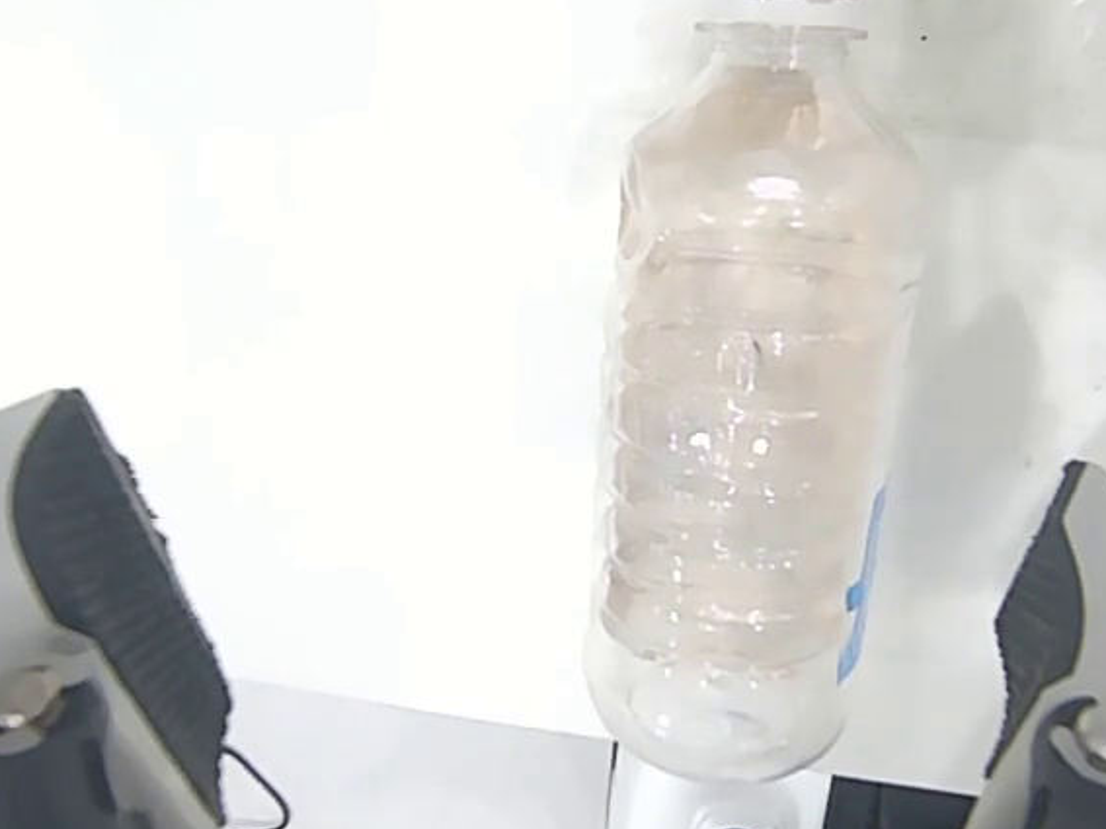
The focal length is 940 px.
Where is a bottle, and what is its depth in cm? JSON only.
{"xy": [769, 203], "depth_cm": 16.9}
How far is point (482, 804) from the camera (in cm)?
120.4
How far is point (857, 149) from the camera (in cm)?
17.7
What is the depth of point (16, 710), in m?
0.08
